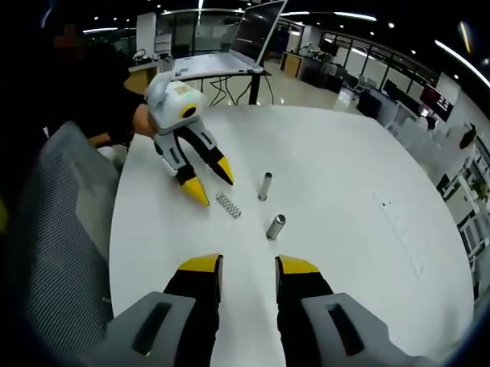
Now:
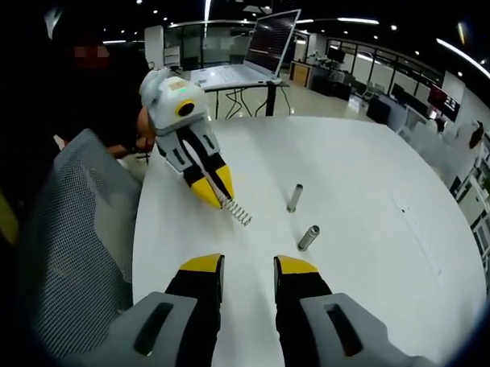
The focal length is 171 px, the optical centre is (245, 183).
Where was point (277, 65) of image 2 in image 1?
[259, 54]
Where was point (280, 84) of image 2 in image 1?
[262, 72]
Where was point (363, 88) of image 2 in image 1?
[355, 82]
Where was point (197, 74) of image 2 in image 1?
[181, 62]
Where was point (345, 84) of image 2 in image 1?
[336, 77]
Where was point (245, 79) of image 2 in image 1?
[229, 67]
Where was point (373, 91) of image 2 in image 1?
[365, 85]
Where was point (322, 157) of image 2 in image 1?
[301, 146]
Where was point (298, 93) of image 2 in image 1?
[288, 83]
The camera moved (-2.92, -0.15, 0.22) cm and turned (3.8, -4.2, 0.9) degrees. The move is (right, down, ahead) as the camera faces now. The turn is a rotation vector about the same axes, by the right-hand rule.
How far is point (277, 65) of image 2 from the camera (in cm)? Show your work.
Match in image 1: (259, 54)
Lens distortion: too large to triangulate
Depth ≈ 39.2 cm
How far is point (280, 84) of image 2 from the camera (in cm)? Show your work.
Match in image 1: (262, 72)
Lens distortion: too large to triangulate
Depth ≈ 44.1 cm
